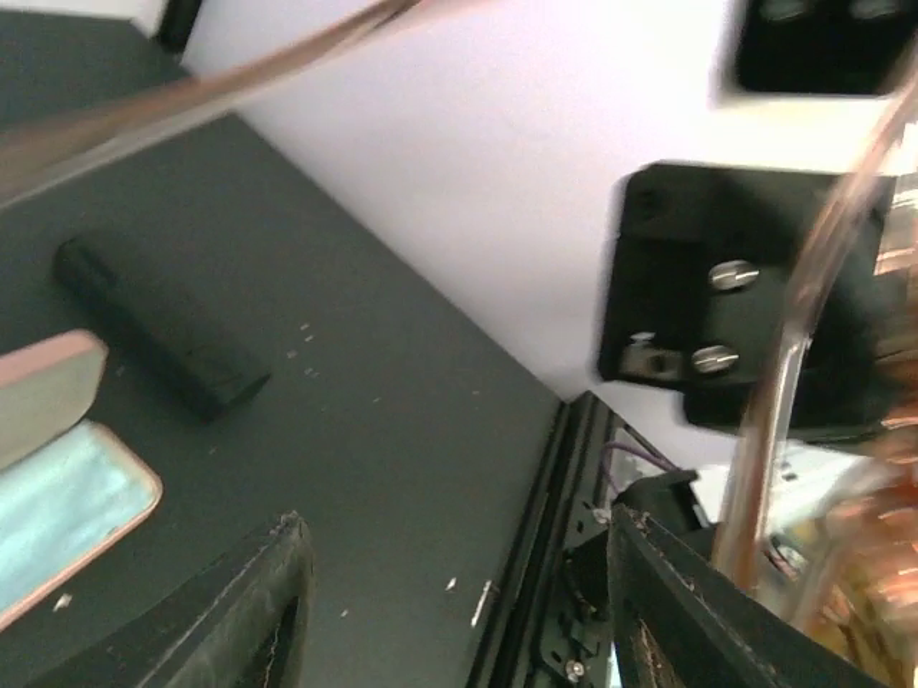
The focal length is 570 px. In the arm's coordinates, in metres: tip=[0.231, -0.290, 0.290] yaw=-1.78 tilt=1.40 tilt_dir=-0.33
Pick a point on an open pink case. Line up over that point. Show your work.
Open pink case: at (58, 459)
Where the gripper would land: below the picture
Gap right in the picture ≈ -0.101 m
Gap up in the picture ≈ 0.152 m
Picture right, in the arm's axes = (cos(yaw), sin(yaw)) = (cos(-1.78), sin(-1.78)) = (-0.208, -0.978)
Picture up, in the arm's axes = (-sin(yaw), cos(yaw)) = (0.978, -0.208)
Move = gap right × picture right + gap up × picture up = -0.101 × (-0.208, -0.978) + 0.152 × (0.978, -0.208) = (0.170, 0.067) m
Goal = tip + move = (0.231, -0.290) + (0.170, 0.067) = (0.401, -0.223) m
Length of the move = √(0.170² + 0.067²) = 0.183 m
Lined up before the move (within 0.02 m)? 0.183 ≥ 0.02, so no
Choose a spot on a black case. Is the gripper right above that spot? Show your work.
Black case: at (158, 326)
Where the gripper would land: below the picture
Gap right in the picture ≈ -0.096 m
Gap up in the picture ≈ 0.258 m
Picture right, in the arm's axes = (cos(yaw), sin(yaw)) = (cos(-1.78), sin(-1.78)) = (-0.208, -0.978)
Picture up, in the arm's axes = (-sin(yaw), cos(yaw)) = (0.978, -0.208)
Move = gap right × picture right + gap up × picture up = -0.096 × (-0.208, -0.978) + 0.258 × (0.978, -0.208) = (0.272, 0.040) m
Goal = tip + move = (0.231, -0.290) + (0.272, 0.040) = (0.503, -0.250) m
Length of the move = √(0.272² + 0.040²) = 0.275 m
Lined up (within 0.02 m)? 0.275 ≥ 0.02, so no
